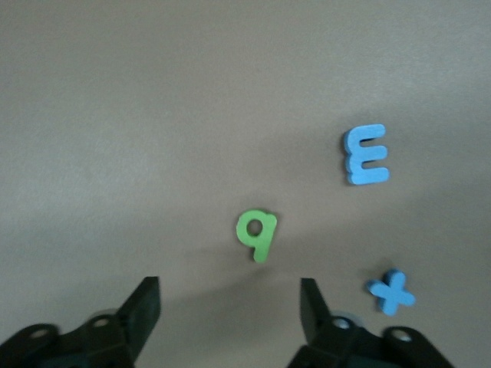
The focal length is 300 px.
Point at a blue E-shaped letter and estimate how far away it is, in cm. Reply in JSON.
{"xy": [360, 175], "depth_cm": 18.5}
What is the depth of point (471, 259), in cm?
19.6
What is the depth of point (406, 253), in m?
0.197
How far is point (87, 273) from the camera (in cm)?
19.9
